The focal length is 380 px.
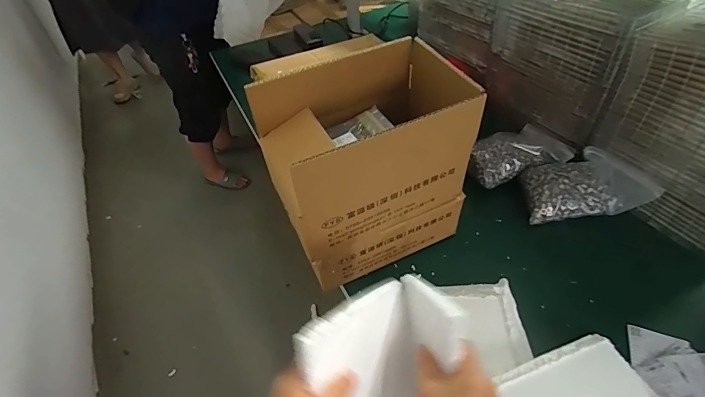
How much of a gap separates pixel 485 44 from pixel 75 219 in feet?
5.44

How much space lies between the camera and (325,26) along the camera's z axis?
1446 millimetres

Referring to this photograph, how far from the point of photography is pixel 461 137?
1.624 ft

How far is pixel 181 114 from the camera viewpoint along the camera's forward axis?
1733mm

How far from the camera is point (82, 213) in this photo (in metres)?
1.66

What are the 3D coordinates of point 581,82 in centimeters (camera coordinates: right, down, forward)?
(43.8, -22.2, 72.2)

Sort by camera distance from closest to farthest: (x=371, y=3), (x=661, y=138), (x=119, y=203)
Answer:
(x=661, y=138) → (x=371, y=3) → (x=119, y=203)

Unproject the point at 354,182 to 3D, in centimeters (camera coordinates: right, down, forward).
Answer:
(0.3, -2.0, 46.0)

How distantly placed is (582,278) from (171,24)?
1588mm

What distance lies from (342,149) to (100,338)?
4.675 ft

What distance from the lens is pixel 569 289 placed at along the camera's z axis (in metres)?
0.62

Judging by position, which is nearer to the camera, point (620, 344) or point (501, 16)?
point (620, 344)

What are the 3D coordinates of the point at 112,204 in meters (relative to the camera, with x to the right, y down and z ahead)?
(-1.167, 0.027, 1.833)

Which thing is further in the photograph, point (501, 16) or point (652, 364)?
point (501, 16)

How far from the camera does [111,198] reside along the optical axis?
1.84 metres

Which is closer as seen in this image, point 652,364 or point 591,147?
point 652,364

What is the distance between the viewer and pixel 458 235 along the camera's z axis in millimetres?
699

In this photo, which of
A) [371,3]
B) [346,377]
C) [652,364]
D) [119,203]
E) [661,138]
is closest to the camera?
[346,377]

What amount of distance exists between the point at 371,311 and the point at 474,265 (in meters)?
0.34

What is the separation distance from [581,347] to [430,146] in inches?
13.49

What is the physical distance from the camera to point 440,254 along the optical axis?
676mm

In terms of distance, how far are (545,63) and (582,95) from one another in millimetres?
103

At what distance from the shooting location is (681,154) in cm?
62.2
